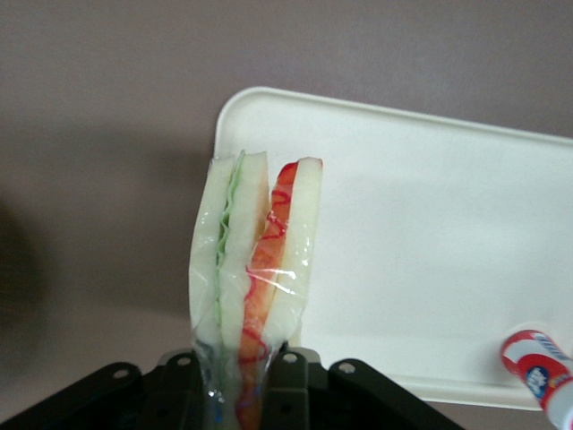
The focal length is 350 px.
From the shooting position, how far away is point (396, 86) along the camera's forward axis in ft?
0.91

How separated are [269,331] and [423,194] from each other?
0.22 metres

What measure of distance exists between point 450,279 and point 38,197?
14.61 inches

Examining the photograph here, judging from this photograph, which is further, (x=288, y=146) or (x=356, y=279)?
(x=356, y=279)

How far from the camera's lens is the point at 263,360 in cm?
12.6

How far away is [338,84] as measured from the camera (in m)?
0.27

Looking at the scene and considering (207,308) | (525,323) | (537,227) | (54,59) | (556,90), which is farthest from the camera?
(525,323)

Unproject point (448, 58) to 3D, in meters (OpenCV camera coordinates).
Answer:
(0.126, -0.127, 0.272)

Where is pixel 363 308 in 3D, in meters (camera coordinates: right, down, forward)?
(0.071, 0.084, 0.329)

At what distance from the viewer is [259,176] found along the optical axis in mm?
166

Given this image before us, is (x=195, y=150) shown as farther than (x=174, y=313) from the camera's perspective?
No

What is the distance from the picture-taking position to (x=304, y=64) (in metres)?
0.27

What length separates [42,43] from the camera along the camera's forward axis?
10.12 inches

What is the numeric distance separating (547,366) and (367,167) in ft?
0.78

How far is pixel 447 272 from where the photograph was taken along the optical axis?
323 mm

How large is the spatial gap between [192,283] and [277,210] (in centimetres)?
4.7

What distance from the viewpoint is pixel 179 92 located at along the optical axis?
271 mm

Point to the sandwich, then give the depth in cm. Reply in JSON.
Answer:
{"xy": [254, 260], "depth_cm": 13.7}
